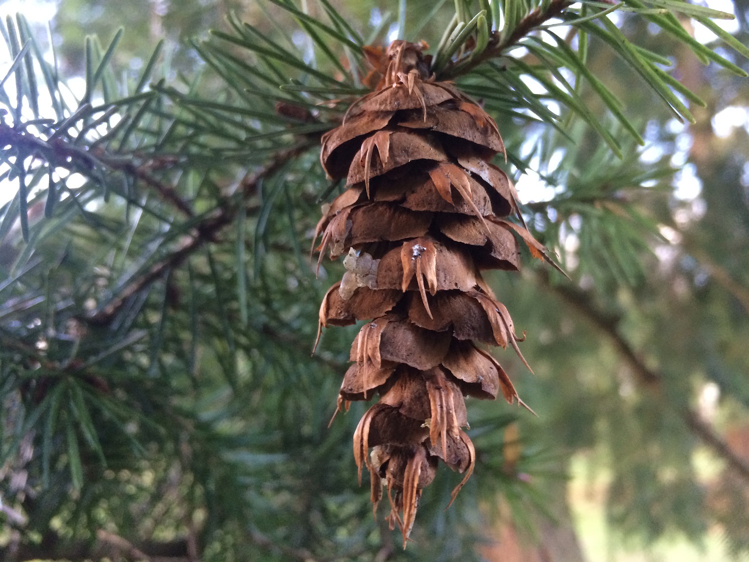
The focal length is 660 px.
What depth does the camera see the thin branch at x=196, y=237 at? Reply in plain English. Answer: The depth of the thin branch at x=196, y=237 is 128 millimetres.
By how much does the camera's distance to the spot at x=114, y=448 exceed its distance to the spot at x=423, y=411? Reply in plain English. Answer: Relative to the camera, the spot at x=114, y=448 is deeper than the spot at x=423, y=411 by 45 millimetres.
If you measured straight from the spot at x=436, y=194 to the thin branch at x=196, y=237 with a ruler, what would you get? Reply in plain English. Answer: The spot at x=436, y=194 and the thin branch at x=196, y=237 sit about 59 millimetres from each other.
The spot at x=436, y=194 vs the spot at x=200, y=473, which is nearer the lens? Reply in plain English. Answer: The nearer to the camera, of the spot at x=436, y=194 and the spot at x=200, y=473, is the spot at x=436, y=194.
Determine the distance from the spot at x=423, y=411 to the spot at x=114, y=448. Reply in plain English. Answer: Measured in 3D, the distance from the spot at x=423, y=411 to the spot at x=114, y=448 is 75 millimetres.
